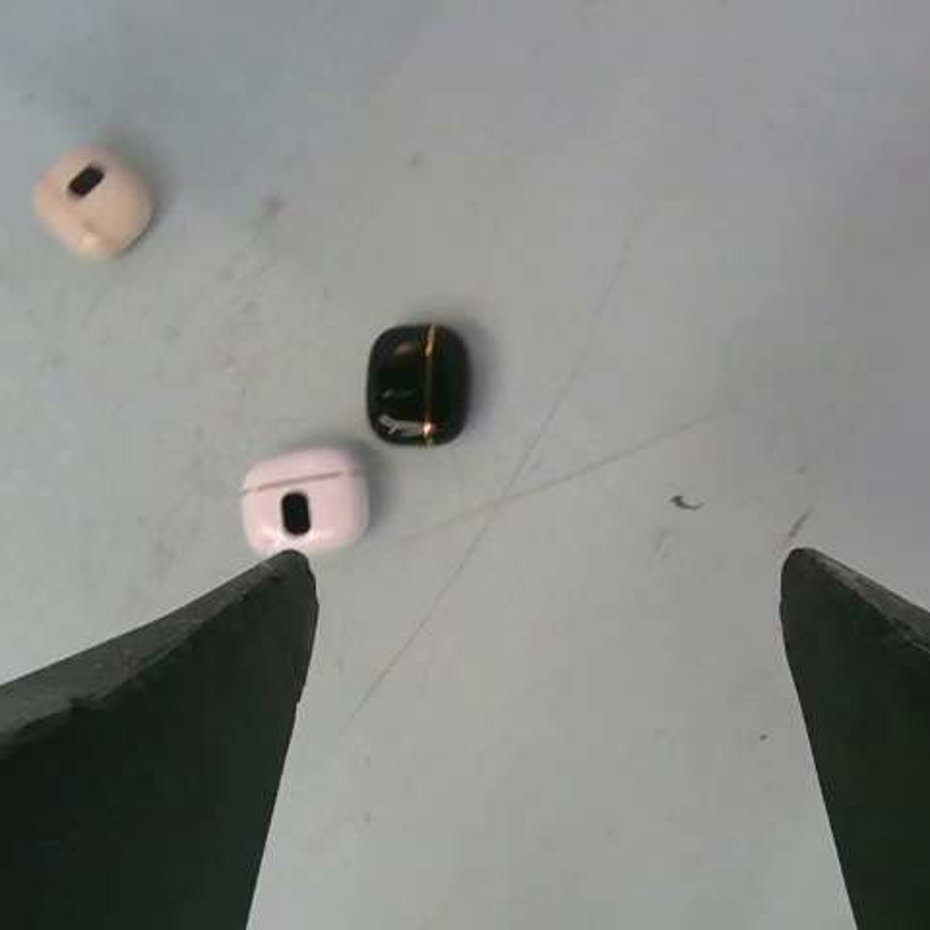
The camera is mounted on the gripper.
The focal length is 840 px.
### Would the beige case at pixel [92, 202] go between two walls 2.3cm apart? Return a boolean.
false

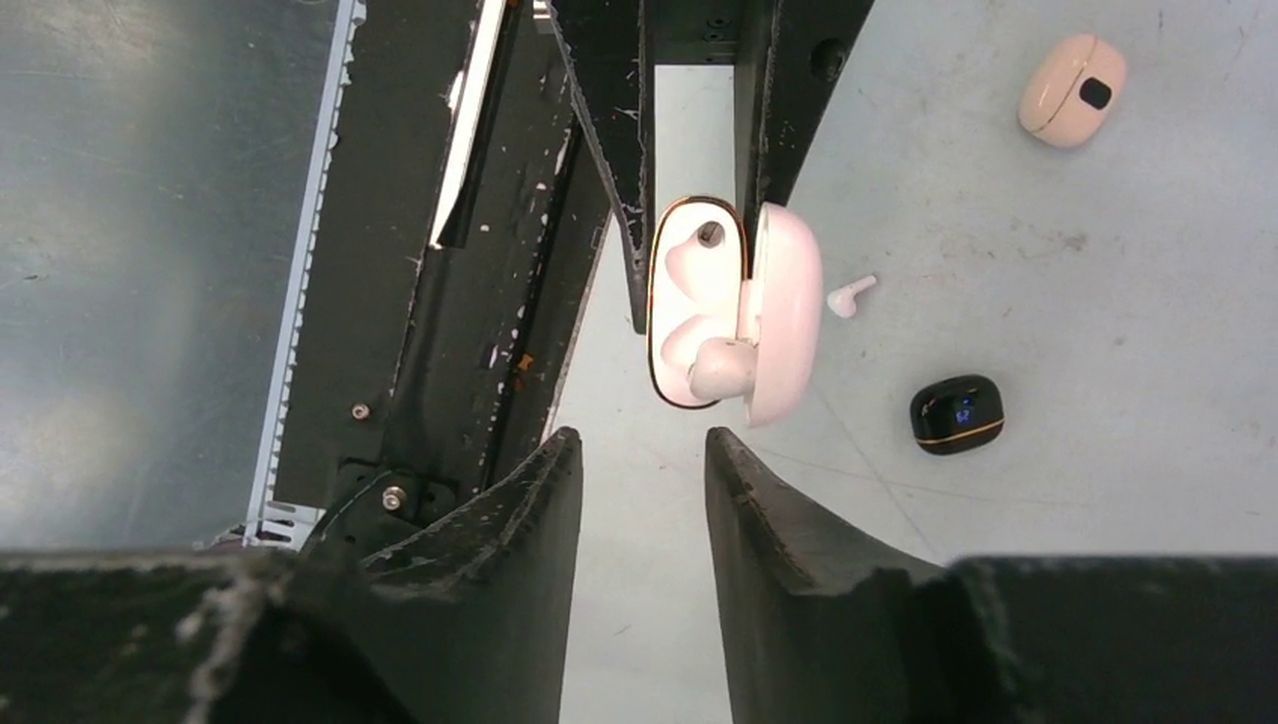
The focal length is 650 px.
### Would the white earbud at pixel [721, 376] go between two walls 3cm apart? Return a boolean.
true

